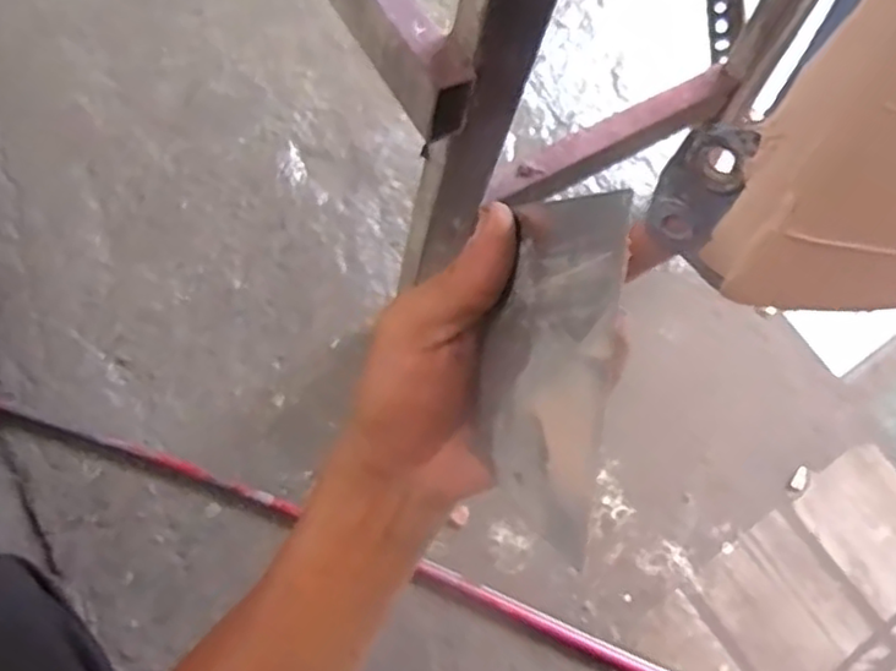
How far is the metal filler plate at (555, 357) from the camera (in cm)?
26.8
